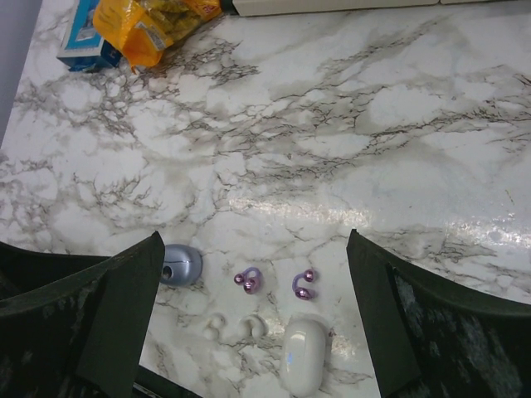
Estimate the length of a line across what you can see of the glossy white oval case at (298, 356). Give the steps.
True size ≈ 3.8 cm
Endpoints: (283, 354), (325, 360)
Size in the image = √((325 - 283)² + (360 - 354)²) = 42 px
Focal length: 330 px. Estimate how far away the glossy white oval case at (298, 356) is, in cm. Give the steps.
Depth = focal length × true size / size in the image = 330 × 3.8 / 42 = 29.9 cm
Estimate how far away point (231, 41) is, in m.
0.421
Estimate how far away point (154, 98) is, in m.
0.463
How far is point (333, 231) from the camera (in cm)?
32.0
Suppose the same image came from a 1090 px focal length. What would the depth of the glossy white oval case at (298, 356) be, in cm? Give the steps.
Depth = focal length × true size / size in the image = 1090 × 3.8 / 42 = 98.6 cm
